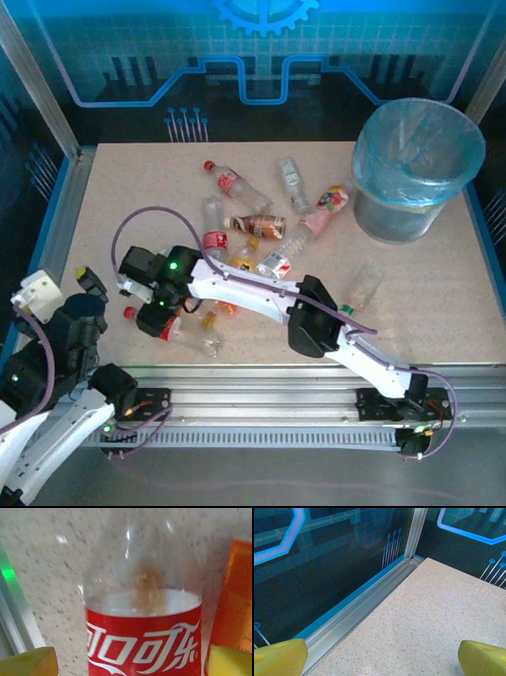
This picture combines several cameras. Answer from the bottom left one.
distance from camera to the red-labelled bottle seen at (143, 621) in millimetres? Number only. 105
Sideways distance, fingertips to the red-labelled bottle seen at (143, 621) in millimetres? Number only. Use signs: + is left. -5
